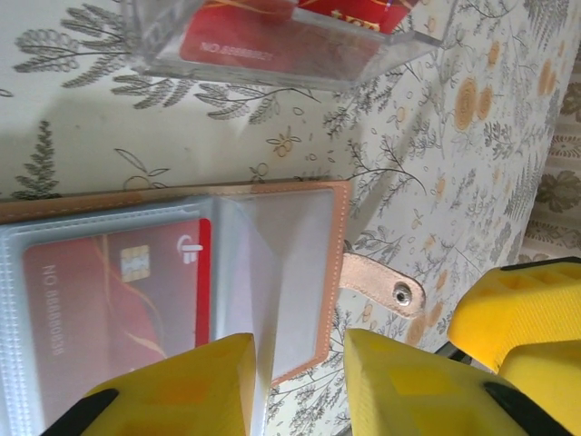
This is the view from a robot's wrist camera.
teleop check: sideways distance from claw to the red credit card at [120, 300]? (in centimetres) Round it. Return JSON. Use signs: + is left.
Answer:
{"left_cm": 5}
